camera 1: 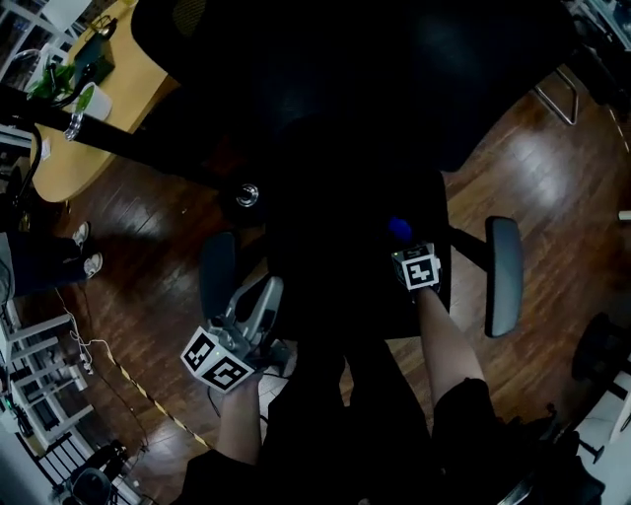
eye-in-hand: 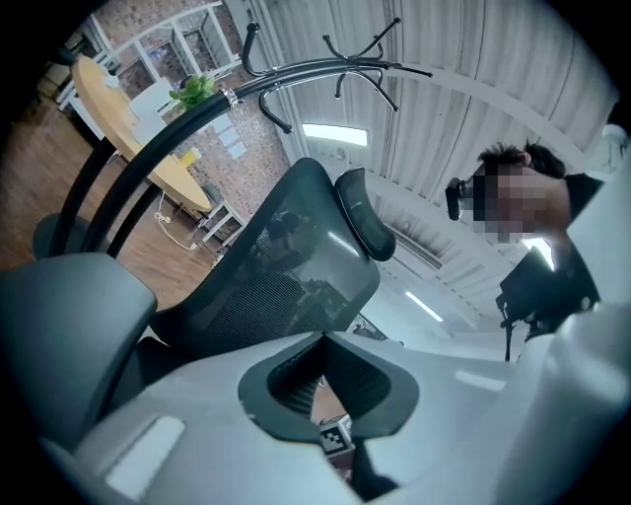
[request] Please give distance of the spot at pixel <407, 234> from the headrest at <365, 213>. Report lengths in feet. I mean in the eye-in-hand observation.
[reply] About 9.1 feet.
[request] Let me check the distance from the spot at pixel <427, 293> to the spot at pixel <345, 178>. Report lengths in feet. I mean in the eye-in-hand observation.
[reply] About 12.7 feet.
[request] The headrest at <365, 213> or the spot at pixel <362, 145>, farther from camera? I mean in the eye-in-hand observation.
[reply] The spot at pixel <362, 145>.
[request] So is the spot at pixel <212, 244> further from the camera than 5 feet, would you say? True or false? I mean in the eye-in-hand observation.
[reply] True.
